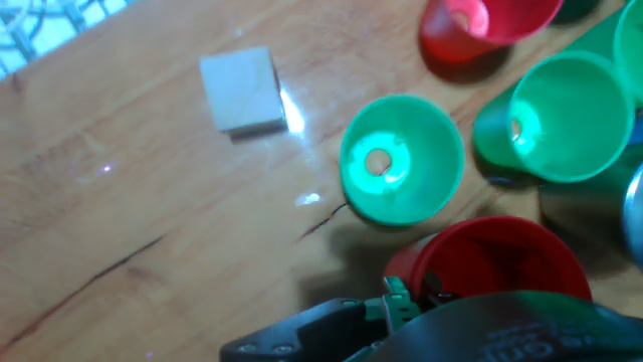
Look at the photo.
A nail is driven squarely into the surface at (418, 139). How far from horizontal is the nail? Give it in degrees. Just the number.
12
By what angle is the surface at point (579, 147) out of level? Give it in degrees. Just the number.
88
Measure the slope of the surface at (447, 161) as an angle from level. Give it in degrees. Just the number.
87
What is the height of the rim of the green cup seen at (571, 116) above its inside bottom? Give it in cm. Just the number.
9
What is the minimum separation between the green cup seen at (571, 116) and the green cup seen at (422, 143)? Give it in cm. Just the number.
3
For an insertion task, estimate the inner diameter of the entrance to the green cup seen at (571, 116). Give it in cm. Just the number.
7
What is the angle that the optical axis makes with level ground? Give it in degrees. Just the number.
87
